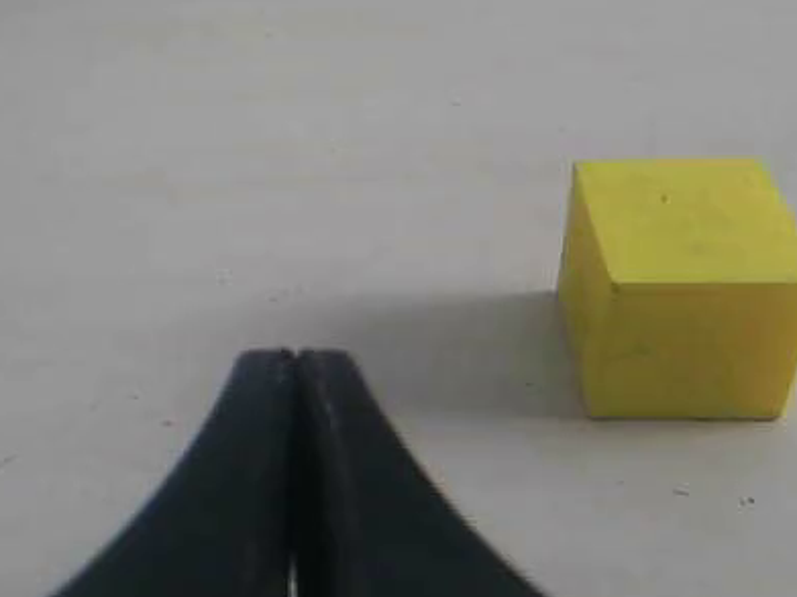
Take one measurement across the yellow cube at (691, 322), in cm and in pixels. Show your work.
Physical span ≈ 8.2 cm
Opposite edges: (690, 417), (693, 159)
Span in the image = √((693 − 690)² + (417 − 159)²) = 258 px
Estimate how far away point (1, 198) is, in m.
0.44
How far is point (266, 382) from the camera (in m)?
0.10
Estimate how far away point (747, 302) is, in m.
0.29
